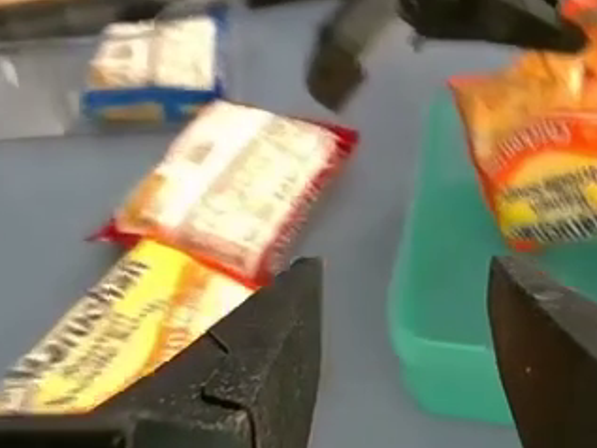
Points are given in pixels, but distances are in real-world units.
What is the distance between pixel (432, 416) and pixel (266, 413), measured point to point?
23.9 centimeters

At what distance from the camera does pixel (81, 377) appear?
29.0 centimeters

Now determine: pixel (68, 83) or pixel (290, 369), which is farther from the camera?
pixel (68, 83)

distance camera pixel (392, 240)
36.9 centimeters

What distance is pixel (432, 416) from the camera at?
28.6 centimeters

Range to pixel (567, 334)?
7.3 centimeters

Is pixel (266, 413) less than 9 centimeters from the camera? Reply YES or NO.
YES

